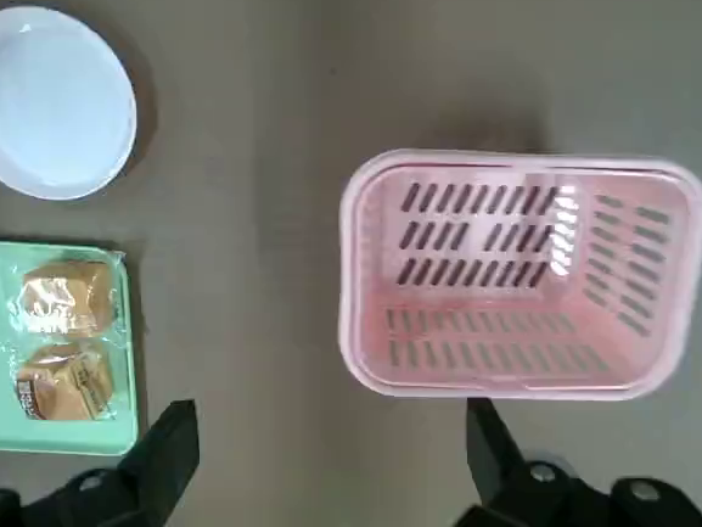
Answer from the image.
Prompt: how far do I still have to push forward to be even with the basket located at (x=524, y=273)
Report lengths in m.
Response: Still 0.363 m.

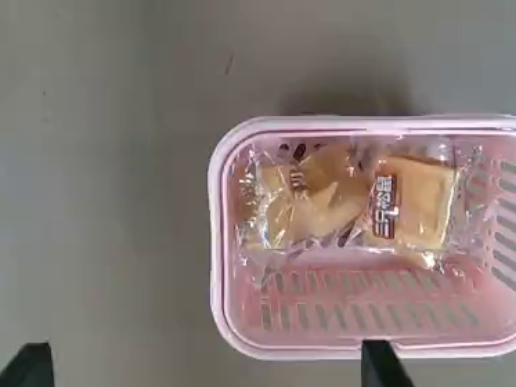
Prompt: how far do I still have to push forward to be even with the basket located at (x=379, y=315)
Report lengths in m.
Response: Still 0.319 m.

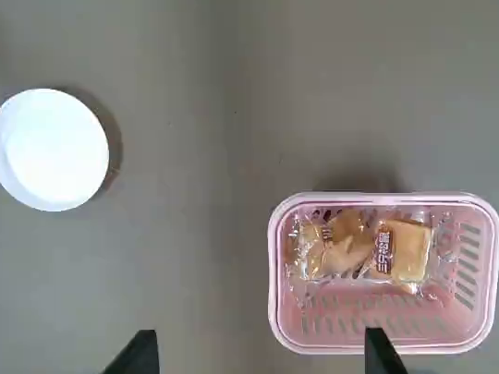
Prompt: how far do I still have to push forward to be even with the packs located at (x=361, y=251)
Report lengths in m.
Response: Still 0.360 m.

